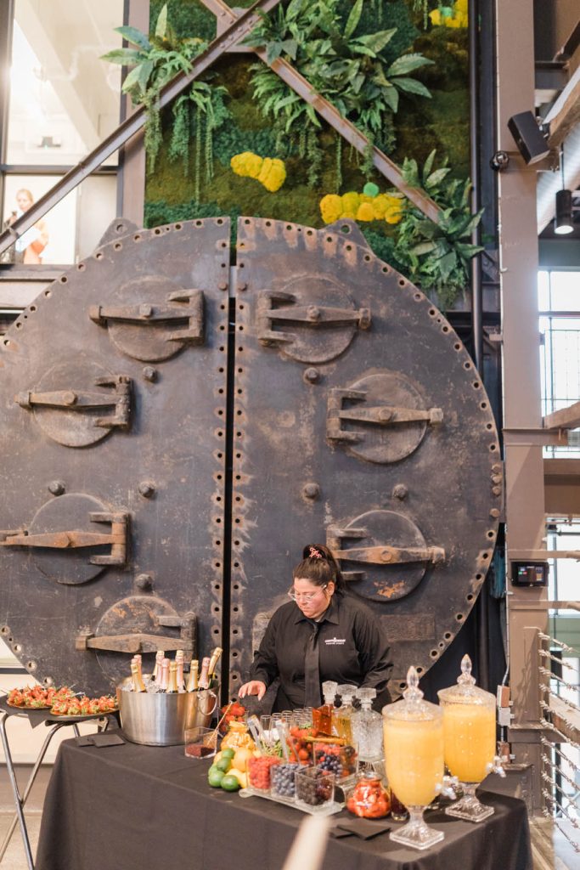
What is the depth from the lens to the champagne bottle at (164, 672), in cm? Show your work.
Edge pixels: (165, 658), (161, 690)
Actual span across the line of sight ≈ 12.4 cm
Apparent span = √((165 - 161)² + (690 - 658)²) = 32 px
Focal length ≈ 820 px
Distance from the camera = focal length · actual span / apparent span = 820 · 12.4 / 32 = 317.8 cm
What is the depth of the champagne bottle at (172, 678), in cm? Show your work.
Edge pixels: (172, 660), (172, 692)
Actual span across the line of sight ≈ 12.2 cm
Apparent span = 692 - 660 = 32 px
Distance from the camera = focal length · actual span / apparent span = 820 · 12.2 / 32 = 312.6 cm
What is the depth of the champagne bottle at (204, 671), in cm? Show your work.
Edge pixels: (205, 657), (203, 689)
Actual span across the line of sight ≈ 12.8 cm
Apparent span = √((205 - 203)² + (689 - 657)²) = 32 px
Distance from the camera = focal length · actual span / apparent span = 820 · 12.8 / 32 = 328.0 cm
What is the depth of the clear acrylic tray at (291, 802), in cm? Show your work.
Edge pixels: (238, 794), (342, 810)
Actual span across the line of sight ≈ 29.6 cm
Apparent span = √((342 - 238)² + (810 - 794)²) = 105 px
Distance from the camera = focal length · actual span / apparent span = 820 · 29.6 / 105 = 231.2 cm
